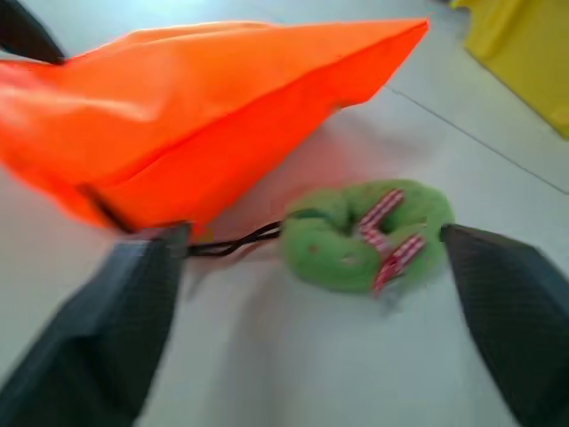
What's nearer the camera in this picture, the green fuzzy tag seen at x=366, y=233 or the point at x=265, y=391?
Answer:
point at x=265, y=391
